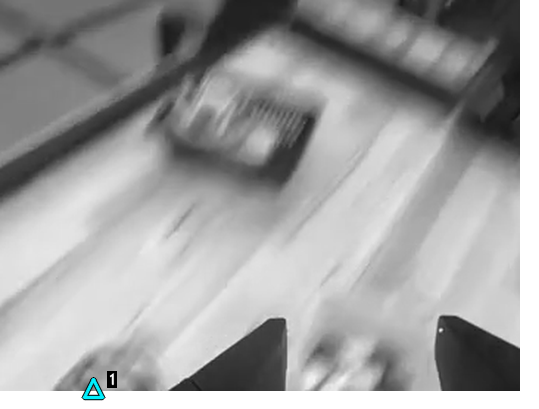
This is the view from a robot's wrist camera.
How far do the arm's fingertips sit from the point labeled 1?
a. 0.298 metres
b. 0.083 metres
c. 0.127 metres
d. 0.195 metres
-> a. 0.298 metres
